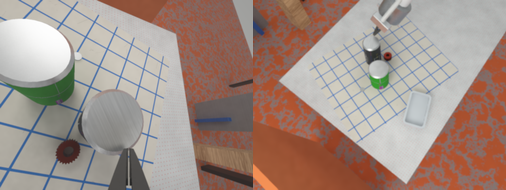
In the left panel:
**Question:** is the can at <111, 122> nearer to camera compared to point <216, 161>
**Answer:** Yes

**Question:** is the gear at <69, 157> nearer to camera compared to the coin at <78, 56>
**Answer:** Yes

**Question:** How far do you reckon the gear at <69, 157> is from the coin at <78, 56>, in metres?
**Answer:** 0.186 m

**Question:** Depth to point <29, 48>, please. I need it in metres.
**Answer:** 0.106 m

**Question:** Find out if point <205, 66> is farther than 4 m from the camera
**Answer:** No

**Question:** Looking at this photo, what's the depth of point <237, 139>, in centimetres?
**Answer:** 195.1 cm

